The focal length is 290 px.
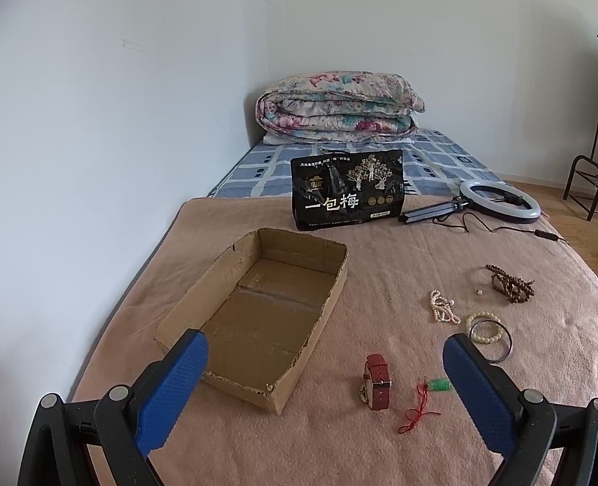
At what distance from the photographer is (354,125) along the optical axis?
1.170 metres

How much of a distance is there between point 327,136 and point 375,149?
0.229 m

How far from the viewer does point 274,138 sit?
1.223m

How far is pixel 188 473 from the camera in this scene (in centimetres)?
21.2

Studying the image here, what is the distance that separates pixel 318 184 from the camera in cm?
55.1

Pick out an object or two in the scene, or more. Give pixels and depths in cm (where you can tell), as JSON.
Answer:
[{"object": "blanket-covered bed", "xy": [368, 469], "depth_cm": 21.0}, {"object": "red watch", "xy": [378, 380], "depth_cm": 24.9}, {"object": "green pendant", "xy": [438, 384], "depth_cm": 27.7}, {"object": "thin red cord", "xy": [418, 412]}, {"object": "cardboard box", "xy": [254, 302], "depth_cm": 41.7}]

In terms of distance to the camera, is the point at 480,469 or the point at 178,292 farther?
the point at 178,292

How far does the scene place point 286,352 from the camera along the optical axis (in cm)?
33.9

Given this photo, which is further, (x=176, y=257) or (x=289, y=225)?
(x=289, y=225)

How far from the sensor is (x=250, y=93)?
1194 mm

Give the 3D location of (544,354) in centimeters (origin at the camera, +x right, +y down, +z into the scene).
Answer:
(34.6, 15.8, 27.0)

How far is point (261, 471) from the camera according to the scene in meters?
0.219

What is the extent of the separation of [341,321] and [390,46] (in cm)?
162.1

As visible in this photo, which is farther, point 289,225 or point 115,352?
point 289,225

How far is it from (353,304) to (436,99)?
160.3 centimetres

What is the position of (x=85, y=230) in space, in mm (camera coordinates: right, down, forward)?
(-349, -23, 370)

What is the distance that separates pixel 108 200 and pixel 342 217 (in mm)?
459

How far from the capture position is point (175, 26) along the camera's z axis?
0.526 meters
